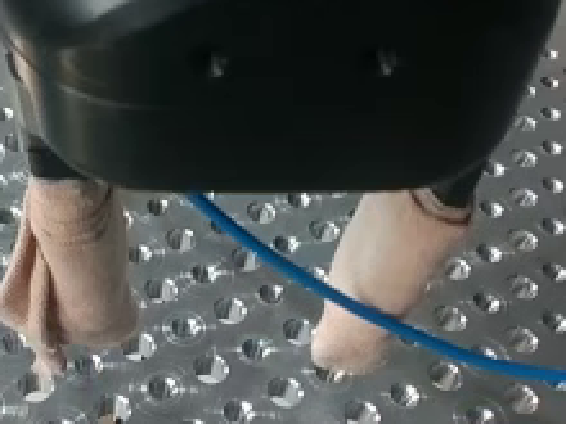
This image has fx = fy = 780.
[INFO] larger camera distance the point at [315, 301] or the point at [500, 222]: The point at [500, 222]
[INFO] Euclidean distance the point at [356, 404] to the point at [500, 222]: 4 inches
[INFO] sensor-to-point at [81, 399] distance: 7 inches
